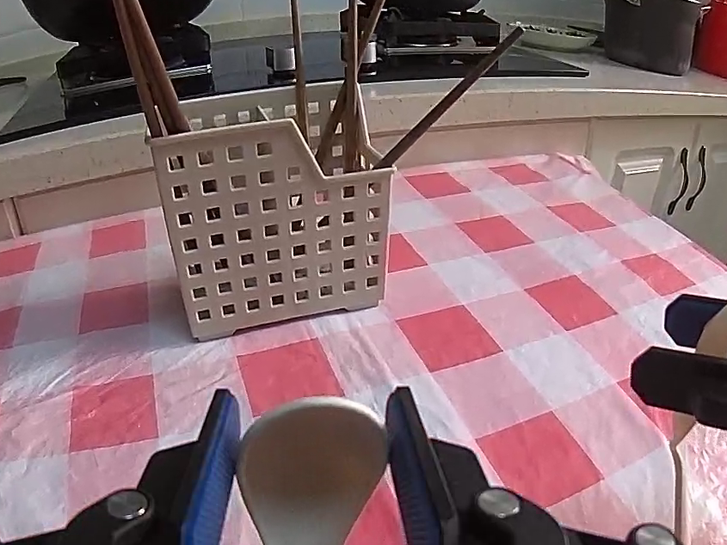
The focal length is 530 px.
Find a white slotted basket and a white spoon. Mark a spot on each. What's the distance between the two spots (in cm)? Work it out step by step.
White slotted basket: pixel (274, 239), depth ~ 33.3 cm
White spoon: pixel (313, 460), depth ~ 11.9 cm
Offset across the image ~ 7.0 cm
Depth offset = 33.3 - 11.9 = 21.4 cm
Total distance = sqrt(offset across the image**2 + depth offset**2) = sqrt(7.0**2 + 21.4**2) = 22.5 cm
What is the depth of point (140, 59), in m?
0.234
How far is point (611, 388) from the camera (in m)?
0.301
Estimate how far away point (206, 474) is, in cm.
9.2
